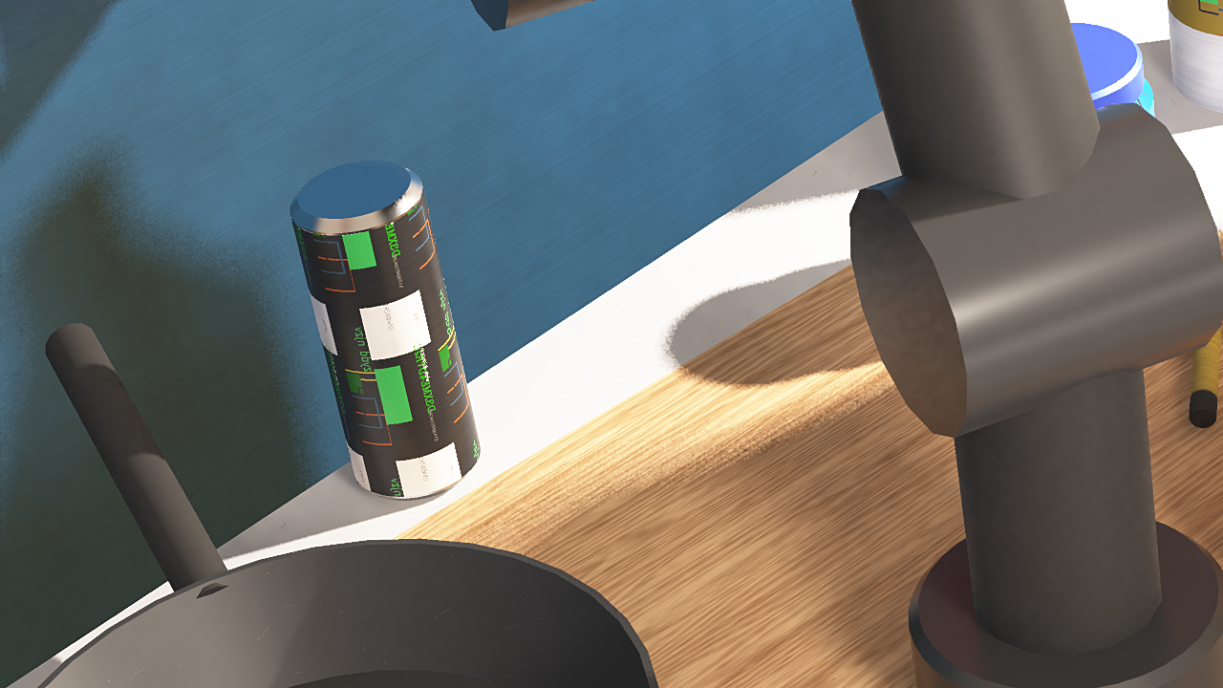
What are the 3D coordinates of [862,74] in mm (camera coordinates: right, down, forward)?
(151, -163, 1864)

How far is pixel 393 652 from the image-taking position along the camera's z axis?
1158mm

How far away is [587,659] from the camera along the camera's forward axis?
1108mm

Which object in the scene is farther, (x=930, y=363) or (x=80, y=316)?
(x=80, y=316)

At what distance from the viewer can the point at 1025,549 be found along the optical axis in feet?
3.393

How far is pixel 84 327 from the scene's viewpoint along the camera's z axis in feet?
4.178

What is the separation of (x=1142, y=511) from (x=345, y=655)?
31.0cm

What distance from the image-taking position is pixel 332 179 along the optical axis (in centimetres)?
121.7

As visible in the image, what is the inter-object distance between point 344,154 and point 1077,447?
25.98 inches

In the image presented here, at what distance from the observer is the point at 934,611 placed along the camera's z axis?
1.086 meters

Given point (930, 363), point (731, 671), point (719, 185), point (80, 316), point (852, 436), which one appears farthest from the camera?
point (719, 185)

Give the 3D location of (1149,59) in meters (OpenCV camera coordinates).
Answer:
(0.257, -0.135, 1.473)

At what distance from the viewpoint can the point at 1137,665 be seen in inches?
41.07

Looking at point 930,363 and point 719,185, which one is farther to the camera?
point 719,185

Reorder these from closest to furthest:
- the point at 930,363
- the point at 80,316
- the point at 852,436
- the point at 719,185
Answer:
1. the point at 930,363
2. the point at 852,436
3. the point at 80,316
4. the point at 719,185

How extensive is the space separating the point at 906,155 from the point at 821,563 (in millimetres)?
235

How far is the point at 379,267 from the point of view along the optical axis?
3.925 feet

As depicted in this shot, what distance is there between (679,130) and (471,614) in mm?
662

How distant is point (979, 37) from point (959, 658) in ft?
0.738

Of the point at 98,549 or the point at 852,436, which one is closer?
the point at 852,436

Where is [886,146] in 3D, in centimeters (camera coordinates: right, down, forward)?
(12.8, -9.2, 144.3)

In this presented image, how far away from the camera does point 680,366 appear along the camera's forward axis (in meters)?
1.311

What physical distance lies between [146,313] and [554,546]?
385 mm
